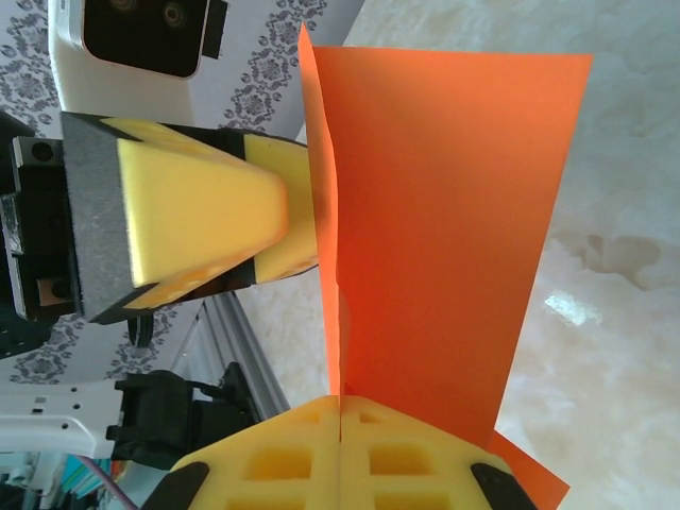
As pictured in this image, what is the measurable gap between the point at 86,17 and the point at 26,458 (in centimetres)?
137.1

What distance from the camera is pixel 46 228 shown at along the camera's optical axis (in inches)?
4.83

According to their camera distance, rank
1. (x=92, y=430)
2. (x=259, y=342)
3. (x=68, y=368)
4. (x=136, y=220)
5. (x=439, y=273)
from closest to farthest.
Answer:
(x=136, y=220) → (x=439, y=273) → (x=92, y=430) → (x=259, y=342) → (x=68, y=368)

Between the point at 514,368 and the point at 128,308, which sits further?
the point at 514,368

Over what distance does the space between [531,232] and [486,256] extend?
0.039 feet

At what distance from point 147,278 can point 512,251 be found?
0.272 feet

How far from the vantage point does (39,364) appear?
0.676 m

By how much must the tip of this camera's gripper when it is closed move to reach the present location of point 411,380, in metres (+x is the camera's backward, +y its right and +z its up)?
(-0.017, 0.018, 0.003)

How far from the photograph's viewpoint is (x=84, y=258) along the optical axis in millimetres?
99

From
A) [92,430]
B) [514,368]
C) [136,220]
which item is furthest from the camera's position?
[92,430]

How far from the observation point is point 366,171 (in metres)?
0.103

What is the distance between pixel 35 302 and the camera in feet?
0.407

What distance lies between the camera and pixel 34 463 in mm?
1103

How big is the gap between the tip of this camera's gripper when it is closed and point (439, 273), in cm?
4.1

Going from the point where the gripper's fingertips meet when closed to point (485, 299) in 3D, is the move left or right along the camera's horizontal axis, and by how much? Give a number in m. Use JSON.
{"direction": "right", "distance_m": 0.035}

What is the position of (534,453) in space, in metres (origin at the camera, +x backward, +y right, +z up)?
(-0.240, 0.113, -0.112)

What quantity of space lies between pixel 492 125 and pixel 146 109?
10.6 centimetres

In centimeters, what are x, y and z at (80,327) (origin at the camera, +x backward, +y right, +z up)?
(-67.8, -42.6, -11.2)

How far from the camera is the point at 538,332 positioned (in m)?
0.261

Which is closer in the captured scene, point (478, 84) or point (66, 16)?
point (478, 84)

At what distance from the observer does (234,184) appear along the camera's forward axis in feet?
0.296

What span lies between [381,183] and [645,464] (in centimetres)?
20.6

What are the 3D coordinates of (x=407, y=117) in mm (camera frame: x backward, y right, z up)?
(-99, 16, 34)

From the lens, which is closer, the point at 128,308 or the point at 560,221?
the point at 128,308

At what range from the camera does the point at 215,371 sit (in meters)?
0.612

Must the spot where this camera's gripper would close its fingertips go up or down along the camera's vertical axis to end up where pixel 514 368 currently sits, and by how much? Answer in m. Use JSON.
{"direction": "down", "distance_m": 0.034}

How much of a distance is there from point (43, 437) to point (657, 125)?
21.30 inches
